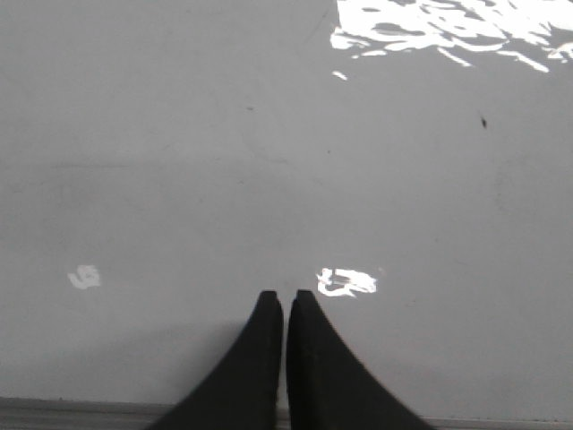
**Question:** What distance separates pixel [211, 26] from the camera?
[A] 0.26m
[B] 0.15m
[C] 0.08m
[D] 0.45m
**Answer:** [B] 0.15m

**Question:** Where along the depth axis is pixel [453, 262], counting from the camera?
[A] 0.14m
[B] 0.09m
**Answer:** [A] 0.14m

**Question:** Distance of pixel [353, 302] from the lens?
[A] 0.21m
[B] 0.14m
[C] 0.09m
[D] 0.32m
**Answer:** [B] 0.14m

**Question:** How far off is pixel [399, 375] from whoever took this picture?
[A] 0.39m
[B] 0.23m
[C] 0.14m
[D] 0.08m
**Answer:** [C] 0.14m

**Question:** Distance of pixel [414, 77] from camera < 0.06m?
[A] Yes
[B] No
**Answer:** [B] No

